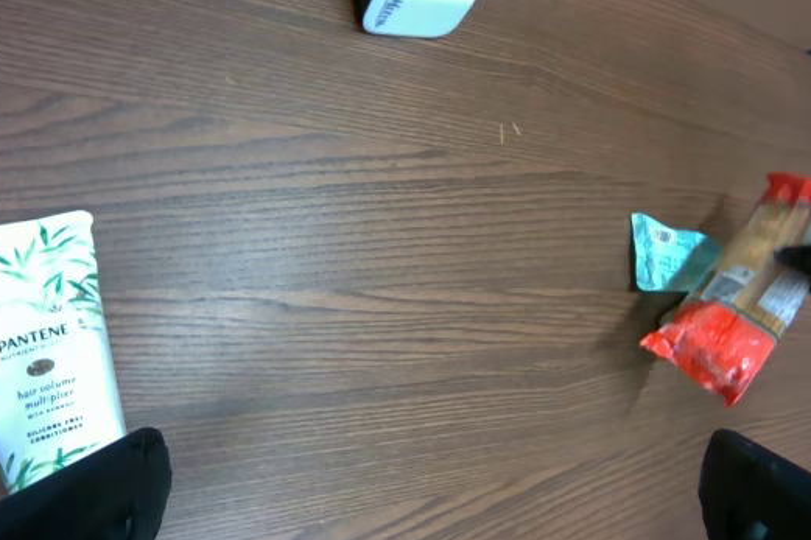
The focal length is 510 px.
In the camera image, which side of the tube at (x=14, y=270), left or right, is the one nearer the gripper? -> Right.
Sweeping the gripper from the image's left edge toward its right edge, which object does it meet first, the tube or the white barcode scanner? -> The tube.
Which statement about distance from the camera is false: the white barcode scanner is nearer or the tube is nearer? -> The white barcode scanner is nearer.
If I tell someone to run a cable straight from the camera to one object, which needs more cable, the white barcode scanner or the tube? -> The white barcode scanner.
